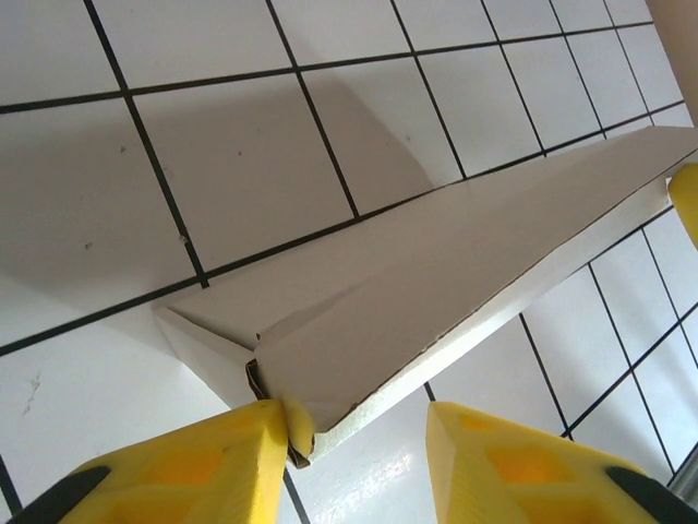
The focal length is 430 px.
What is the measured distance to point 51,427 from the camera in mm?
178

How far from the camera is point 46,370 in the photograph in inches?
7.09

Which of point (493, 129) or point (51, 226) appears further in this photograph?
point (493, 129)

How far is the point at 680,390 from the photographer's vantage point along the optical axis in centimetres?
39.5

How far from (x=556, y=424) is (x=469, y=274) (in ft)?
0.852

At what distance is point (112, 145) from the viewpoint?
8.19 inches

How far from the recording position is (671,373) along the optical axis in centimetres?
39.4

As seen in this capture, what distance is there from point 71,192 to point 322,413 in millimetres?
178

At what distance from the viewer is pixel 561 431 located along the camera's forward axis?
314 mm

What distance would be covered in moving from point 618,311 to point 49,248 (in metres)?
0.415

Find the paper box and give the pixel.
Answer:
(436, 284)

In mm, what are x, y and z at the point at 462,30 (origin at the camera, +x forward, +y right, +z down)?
(344, 93, -188)

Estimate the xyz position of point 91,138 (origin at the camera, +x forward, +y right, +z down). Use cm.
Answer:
(20.4, -12.2, -6.0)

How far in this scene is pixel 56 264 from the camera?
0.188 m

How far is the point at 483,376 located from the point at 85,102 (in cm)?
27.9

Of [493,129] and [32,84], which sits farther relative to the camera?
[493,129]

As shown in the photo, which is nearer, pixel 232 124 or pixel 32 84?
pixel 32 84

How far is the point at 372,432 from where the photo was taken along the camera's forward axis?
244mm
